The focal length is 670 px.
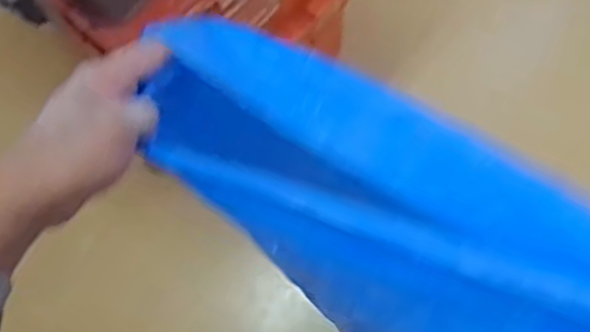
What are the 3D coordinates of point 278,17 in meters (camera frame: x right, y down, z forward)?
(-0.024, -0.247, 1.178)

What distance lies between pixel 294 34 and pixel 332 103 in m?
0.816

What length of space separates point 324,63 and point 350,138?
0.159 ft

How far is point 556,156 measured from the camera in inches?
78.53

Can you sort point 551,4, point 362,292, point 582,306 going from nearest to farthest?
point 582,306 → point 362,292 → point 551,4

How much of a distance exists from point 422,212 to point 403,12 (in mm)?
1608

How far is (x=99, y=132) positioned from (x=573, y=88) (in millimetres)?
1777

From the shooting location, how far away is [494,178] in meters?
0.387

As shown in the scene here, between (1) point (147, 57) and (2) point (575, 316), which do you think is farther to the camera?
(1) point (147, 57)

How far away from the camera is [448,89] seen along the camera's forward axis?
1964 mm

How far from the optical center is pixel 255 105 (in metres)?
0.434

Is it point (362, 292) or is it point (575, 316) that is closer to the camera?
point (575, 316)

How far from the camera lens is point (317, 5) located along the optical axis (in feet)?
3.988

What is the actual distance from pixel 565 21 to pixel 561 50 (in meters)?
0.081

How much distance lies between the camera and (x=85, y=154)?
1.263 feet

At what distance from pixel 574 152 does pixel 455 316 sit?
1738 millimetres

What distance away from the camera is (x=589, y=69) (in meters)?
1.852

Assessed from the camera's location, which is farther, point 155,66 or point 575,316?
point 155,66

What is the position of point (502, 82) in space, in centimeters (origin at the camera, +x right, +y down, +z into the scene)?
(59.9, -24.0, 192.4)

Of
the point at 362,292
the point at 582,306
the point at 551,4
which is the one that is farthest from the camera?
the point at 551,4

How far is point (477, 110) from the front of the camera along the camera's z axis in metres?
1.956

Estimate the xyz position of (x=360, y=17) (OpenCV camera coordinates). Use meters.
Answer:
(0.192, -0.418, 1.959)

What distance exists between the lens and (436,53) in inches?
76.16
